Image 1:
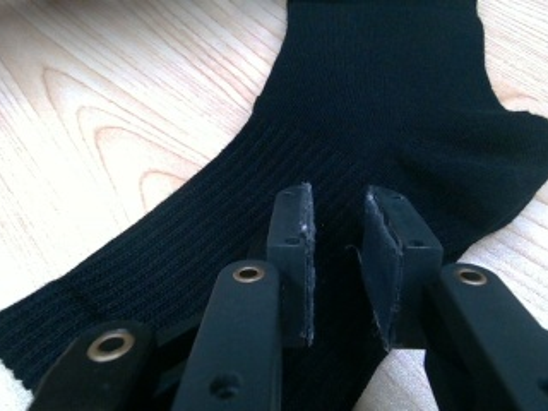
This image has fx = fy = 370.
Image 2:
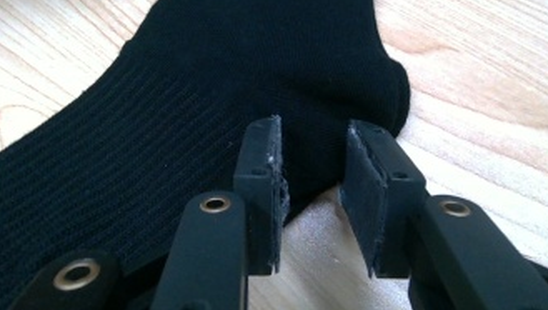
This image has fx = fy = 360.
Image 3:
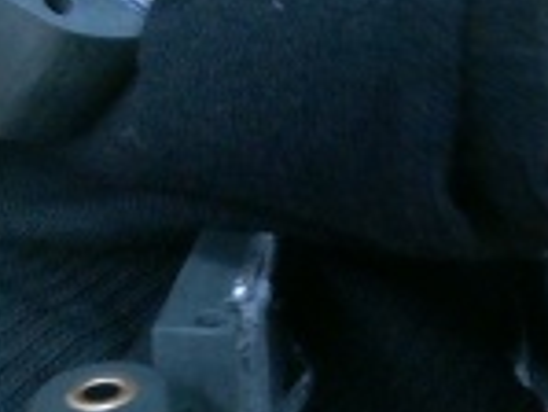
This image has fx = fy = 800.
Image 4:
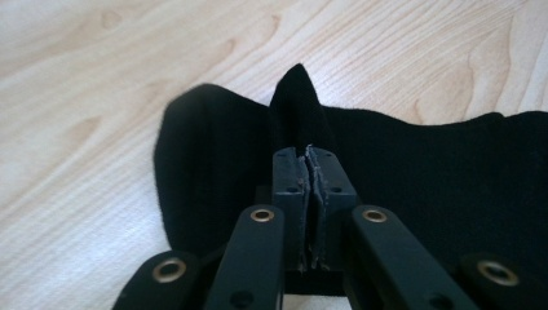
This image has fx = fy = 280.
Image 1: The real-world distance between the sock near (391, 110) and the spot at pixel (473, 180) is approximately 4.0 centimeters.
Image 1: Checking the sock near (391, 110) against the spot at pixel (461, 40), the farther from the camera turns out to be the spot at pixel (461, 40).
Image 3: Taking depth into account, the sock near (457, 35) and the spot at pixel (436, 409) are 4.9 centimeters apart.
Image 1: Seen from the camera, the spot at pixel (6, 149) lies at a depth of 14.4 centimeters.
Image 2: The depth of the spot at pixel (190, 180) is 9.9 centimeters.
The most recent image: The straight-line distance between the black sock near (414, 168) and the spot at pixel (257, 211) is 7.5 centimeters.
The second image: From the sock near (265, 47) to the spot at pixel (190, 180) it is 5.2 centimeters.
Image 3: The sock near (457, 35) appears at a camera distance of 5.8 centimeters.
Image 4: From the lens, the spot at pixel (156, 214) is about 11.2 centimeters away.
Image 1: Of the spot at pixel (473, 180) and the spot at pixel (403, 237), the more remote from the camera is the spot at pixel (473, 180).
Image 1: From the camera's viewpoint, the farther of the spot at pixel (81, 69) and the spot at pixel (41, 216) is the spot at pixel (81, 69).
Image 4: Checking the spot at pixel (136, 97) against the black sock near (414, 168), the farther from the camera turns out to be the spot at pixel (136, 97).
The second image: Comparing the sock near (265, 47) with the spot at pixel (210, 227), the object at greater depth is the sock near (265, 47).
